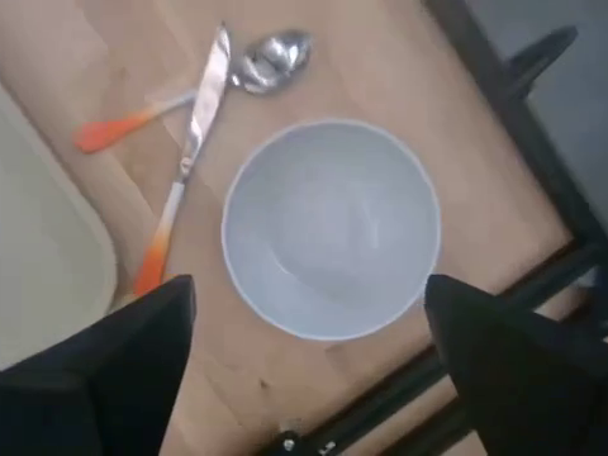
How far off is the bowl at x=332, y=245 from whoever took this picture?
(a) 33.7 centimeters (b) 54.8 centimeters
a
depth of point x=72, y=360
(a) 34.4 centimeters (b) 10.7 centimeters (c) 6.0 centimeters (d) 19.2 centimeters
c
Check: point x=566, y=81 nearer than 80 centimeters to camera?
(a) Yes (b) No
a
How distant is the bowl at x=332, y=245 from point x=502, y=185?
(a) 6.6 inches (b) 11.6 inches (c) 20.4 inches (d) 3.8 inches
a
